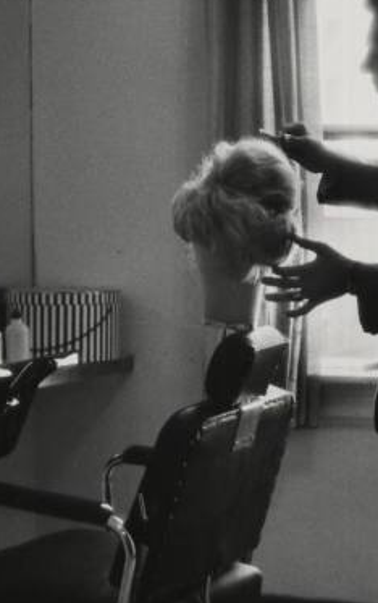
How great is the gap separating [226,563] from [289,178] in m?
0.88

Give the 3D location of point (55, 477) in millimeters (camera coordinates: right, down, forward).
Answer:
(-374, 495, 3700)

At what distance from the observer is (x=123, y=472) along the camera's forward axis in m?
3.71

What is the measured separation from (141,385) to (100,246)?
411 millimetres

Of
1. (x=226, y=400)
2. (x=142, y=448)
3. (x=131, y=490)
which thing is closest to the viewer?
(x=226, y=400)

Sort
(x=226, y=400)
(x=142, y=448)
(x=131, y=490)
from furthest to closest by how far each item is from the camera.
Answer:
(x=131, y=490) → (x=142, y=448) → (x=226, y=400)

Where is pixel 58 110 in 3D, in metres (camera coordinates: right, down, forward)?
(-0.37, -0.54, 3.76)

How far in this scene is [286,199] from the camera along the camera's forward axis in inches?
120

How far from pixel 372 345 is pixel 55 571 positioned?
1226 millimetres

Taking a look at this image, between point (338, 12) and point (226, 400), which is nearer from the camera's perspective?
point (226, 400)

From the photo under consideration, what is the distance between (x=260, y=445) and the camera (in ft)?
9.29

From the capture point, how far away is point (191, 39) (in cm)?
366

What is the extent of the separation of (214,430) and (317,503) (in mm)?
1181

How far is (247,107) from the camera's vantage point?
358 centimetres

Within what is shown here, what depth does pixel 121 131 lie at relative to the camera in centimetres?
368

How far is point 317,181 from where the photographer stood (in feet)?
11.6

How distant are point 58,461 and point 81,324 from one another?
418 mm

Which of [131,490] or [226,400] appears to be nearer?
[226,400]

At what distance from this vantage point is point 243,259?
3.04 m

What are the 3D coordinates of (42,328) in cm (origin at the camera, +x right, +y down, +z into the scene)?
(-40, 7, 357)

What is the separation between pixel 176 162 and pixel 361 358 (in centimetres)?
74

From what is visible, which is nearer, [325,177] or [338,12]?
[325,177]

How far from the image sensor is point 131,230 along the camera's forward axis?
371 cm
